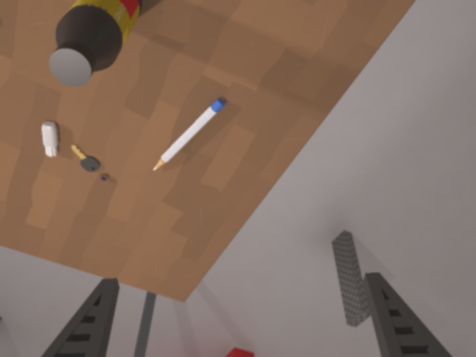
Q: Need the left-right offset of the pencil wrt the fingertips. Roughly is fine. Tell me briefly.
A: Should be 5 centimeters to the left.
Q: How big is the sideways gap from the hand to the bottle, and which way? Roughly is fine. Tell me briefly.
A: Just about 11 centimeters to the left.
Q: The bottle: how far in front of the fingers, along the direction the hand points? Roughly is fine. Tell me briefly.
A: 25 centimeters.
